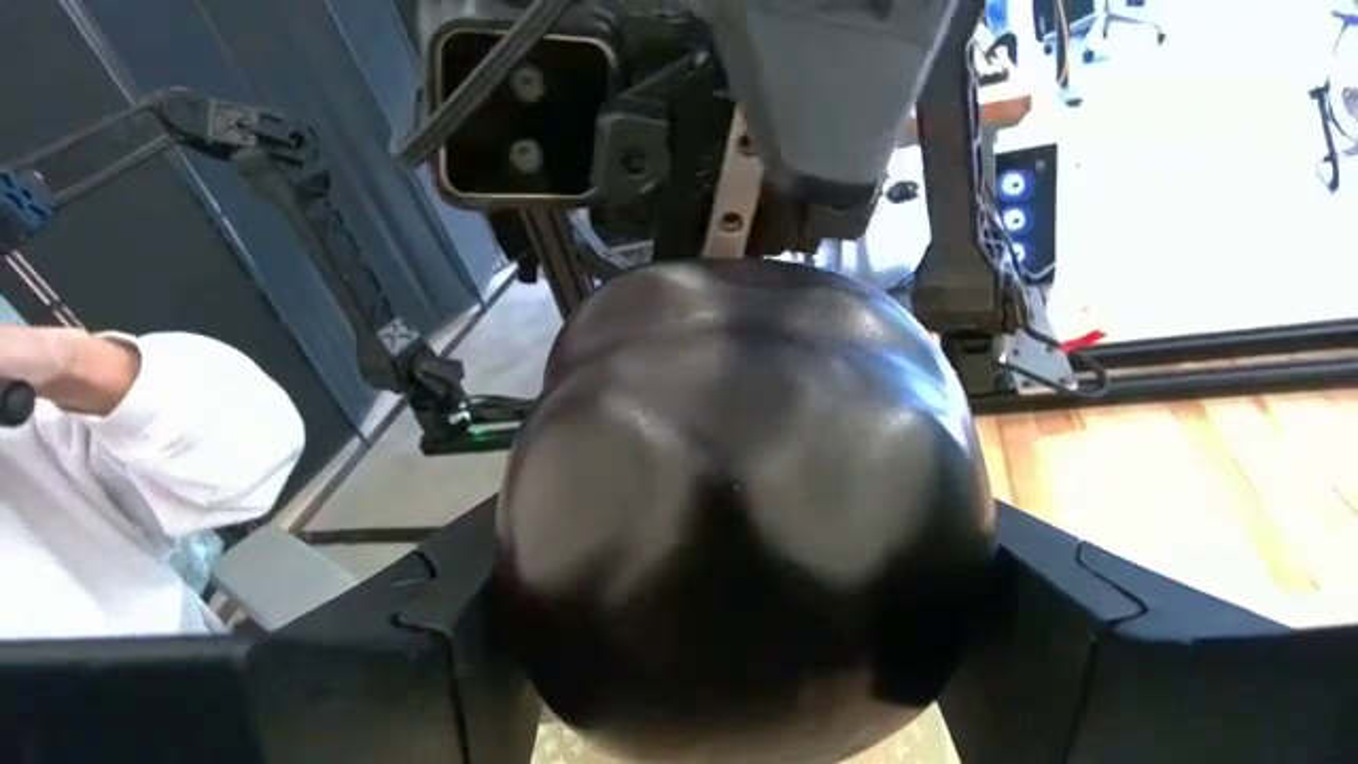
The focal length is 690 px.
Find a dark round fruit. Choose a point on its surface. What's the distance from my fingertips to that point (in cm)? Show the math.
Where the fingertips would meet: at (741, 495), depth ≈ 10.9 cm
Dark round fruit: at (743, 571), depth ≈ 5.6 cm
Ahead = object depth - fingertip depth = 5.6 - 10.9 = -5.3 cm
Right of the fingertips ≈ -0.5 cm
Down from the fingertips ≈ -0.3 cm
Distance = sqrt(ahead^2 + right^2 + down^2) = sqrt((-5.3)^2 + (-0.5)^2 + (-0.3)^2) = 5.3 cm
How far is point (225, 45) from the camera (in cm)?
240.4
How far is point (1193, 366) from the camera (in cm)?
61.2
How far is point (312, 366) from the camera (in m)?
2.659
